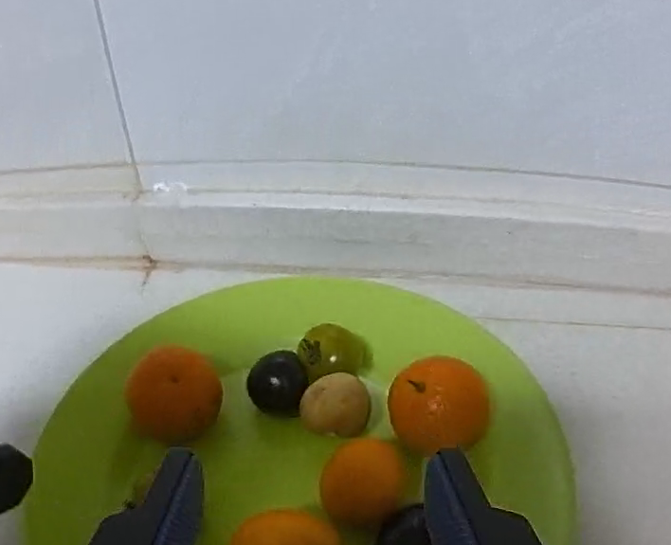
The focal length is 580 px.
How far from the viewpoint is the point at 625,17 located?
229mm

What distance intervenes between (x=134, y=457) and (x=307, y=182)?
0.168m

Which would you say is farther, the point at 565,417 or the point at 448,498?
the point at 565,417

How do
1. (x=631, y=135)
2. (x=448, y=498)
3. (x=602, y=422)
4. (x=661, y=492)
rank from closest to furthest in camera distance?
(x=448, y=498) → (x=661, y=492) → (x=602, y=422) → (x=631, y=135)

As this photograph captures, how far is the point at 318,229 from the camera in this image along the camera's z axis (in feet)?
1.034

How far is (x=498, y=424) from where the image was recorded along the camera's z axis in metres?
0.225

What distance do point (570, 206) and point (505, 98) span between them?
6.9 cm

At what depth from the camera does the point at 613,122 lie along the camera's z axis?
0.263 m

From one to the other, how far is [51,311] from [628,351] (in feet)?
1.065

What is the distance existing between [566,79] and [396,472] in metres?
0.195

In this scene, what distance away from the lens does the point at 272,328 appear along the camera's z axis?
0.279 metres

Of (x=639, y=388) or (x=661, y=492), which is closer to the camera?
(x=661, y=492)

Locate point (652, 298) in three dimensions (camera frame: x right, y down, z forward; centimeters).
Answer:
(18.3, 1.3, 30.2)

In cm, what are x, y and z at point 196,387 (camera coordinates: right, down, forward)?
(-5.6, 4.6, 22.7)

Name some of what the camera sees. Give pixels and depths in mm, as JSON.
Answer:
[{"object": "green plate", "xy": [543, 441], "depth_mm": 214}]

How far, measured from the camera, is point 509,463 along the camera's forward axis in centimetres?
21.1

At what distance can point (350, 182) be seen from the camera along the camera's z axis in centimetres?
30.9

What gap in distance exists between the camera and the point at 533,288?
0.312 meters
